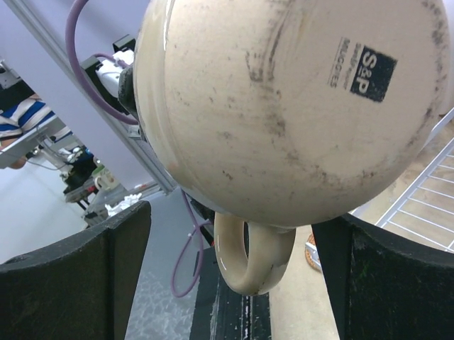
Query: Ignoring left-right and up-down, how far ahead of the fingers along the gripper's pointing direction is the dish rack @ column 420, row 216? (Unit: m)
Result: 0.141 meters
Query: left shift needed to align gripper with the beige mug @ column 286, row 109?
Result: No
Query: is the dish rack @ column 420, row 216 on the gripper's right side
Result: Yes
